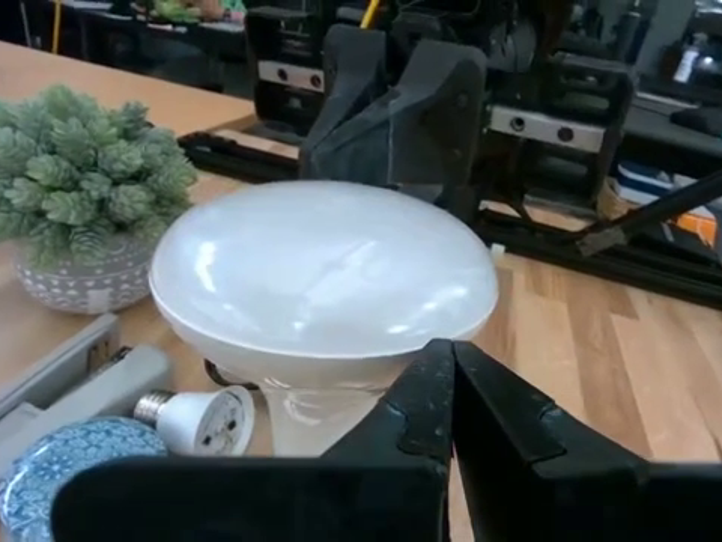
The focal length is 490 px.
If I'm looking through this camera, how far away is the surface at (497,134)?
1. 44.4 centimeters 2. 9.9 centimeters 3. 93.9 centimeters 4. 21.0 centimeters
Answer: 4.
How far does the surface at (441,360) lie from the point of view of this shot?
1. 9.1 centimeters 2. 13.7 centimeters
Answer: 1.
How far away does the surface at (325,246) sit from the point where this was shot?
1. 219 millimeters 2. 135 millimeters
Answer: 2.
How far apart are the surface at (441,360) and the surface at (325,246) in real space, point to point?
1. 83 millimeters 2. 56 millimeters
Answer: 2.
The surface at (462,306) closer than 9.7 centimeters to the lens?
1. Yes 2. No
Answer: 2.
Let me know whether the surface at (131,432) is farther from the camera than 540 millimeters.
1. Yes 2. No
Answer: 2.
